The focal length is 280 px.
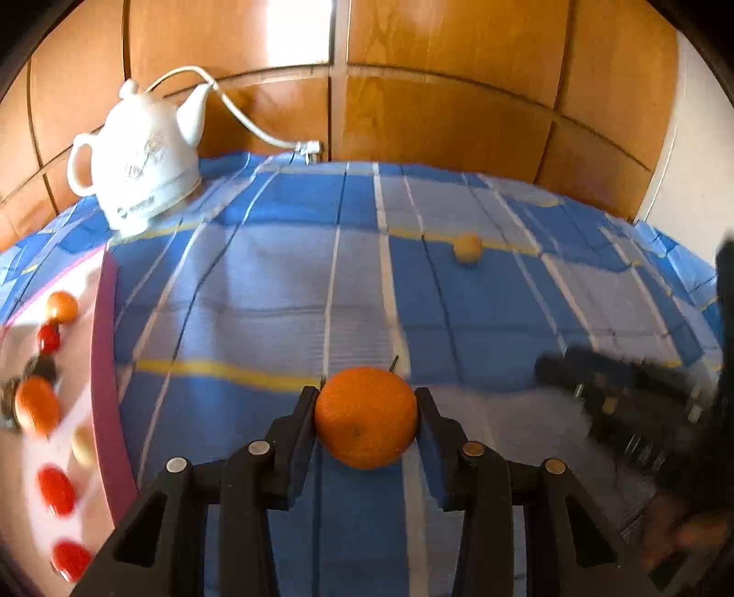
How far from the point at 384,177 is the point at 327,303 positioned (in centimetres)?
24.6

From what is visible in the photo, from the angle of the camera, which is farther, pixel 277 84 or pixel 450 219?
pixel 277 84

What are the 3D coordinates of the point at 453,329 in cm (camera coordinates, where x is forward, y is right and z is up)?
(17.6, 5.7, -0.6)

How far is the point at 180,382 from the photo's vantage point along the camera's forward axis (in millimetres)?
129

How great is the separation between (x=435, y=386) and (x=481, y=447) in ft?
0.231

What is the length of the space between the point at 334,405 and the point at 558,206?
46.6 cm

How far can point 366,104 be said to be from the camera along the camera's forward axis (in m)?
0.338

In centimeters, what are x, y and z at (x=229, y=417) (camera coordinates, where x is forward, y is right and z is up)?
(12.1, -6.6, -4.7)

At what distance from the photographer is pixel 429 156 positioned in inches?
15.93

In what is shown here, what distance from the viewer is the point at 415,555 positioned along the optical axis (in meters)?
0.085

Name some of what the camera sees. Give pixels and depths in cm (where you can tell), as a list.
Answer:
- wooden panels [440, 115]: 34.8 cm
- tray [103, 367]

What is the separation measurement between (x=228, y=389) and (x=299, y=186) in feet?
0.855

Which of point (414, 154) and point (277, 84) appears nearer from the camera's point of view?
point (277, 84)

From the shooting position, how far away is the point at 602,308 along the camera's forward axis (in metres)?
0.207

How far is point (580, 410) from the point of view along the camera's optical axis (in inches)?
5.34

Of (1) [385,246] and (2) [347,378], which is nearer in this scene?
(2) [347,378]

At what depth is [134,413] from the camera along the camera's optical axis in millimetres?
114

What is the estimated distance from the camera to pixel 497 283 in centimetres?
21.3
